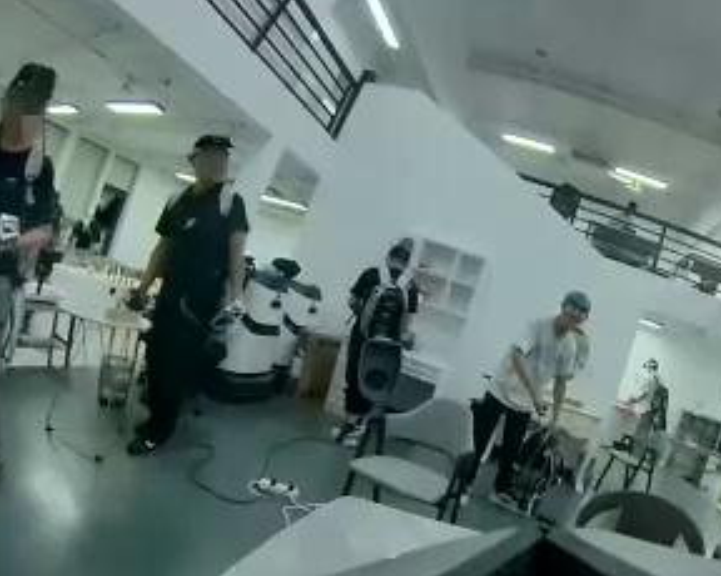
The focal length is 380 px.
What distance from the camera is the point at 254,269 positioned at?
312.4 centimetres

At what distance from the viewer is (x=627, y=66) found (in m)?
4.43

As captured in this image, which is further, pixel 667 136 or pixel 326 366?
pixel 667 136

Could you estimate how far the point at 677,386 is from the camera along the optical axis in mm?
3912

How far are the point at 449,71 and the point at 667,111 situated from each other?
384.9 centimetres

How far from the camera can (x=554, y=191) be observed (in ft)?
16.46

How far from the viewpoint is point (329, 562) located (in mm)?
515

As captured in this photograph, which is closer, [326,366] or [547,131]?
[326,366]

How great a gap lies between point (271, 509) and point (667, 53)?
6565 mm

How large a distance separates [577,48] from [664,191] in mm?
3602

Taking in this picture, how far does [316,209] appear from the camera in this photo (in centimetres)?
458.4

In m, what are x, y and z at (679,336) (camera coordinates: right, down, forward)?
(4.446, 0.605, 4.045)

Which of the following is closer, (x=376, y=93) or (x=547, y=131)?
(x=376, y=93)

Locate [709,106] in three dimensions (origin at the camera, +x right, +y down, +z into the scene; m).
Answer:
(4.835, -3.122, 3.885)

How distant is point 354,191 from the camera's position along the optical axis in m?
4.41

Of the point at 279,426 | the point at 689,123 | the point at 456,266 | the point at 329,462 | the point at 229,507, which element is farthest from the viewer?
the point at 689,123

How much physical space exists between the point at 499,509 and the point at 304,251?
3.33m

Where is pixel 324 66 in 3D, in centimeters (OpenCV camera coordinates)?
(-55.5, -246.5, 433.3)

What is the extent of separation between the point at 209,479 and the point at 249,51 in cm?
333.9

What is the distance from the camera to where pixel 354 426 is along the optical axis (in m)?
2.94

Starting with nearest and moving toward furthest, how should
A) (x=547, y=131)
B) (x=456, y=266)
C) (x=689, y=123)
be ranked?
(x=456, y=266) → (x=689, y=123) → (x=547, y=131)

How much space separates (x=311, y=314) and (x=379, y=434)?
90.56 inches

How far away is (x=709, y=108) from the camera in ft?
12.86
